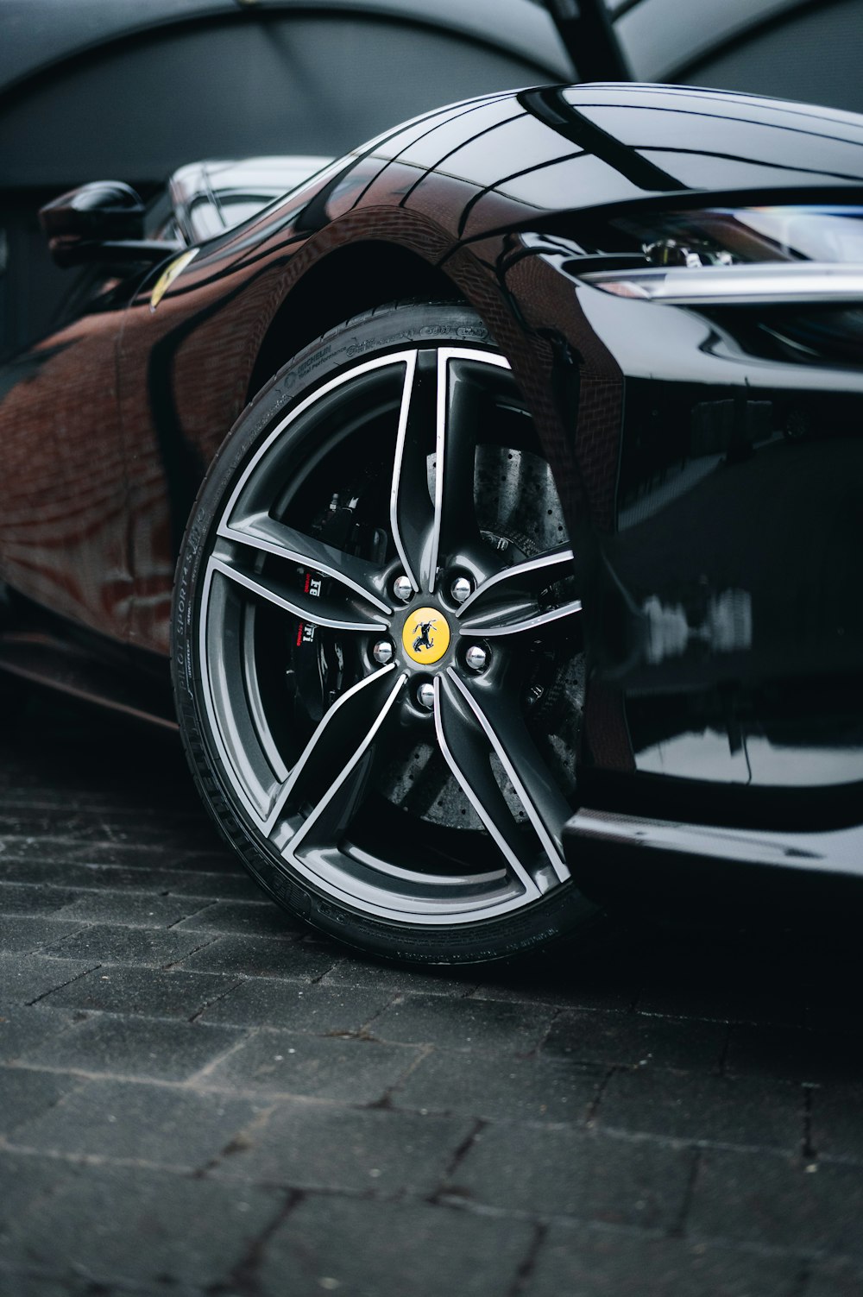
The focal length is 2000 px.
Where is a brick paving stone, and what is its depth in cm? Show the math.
Location: (345, 1148)
Endpoints: (221, 1161), (457, 1148)
Size in pixels = √((457 − 221)² + (1161 − 1148)²) = 236 px
Physical size ≈ 20.0 cm
Depth = focal length × physical size ÷ size in pixels = 2000 × 20.0 ÷ 236 = 169.5 cm
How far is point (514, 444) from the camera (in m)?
2.11
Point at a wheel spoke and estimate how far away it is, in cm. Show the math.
Location: (415, 464)
Endpoints: (412, 587), (420, 353)
Size in pixels = √((420 − 412)² + (587 − 353)²) = 234 px
Physical size ≈ 24.3 cm
Depth = focal length × physical size ÷ size in pixels = 2000 × 24.3 ÷ 234 = 207.7 cm
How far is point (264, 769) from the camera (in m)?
2.19
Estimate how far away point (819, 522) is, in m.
1.75
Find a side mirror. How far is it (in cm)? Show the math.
Location: (99, 226)
Endpoints: (39, 217), (173, 244)
Size in pixels = √((173 − 39)² + (244 − 217)²) = 137 px
Physical size ≈ 19.2 cm
Depth = focal length × physical size ÷ size in pixels = 2000 × 19.2 ÷ 137 = 280.3 cm
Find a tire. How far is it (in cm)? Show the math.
Location: (386, 646)
Endpoints: (360, 319), (417, 957)
Size in pixels = √((417 − 360)² + (957 − 319)²) = 641 px
Physical size ≈ 67.7 cm
Depth = focal length × physical size ÷ size in pixels = 2000 × 67.7 ÷ 641 = 211.2 cm
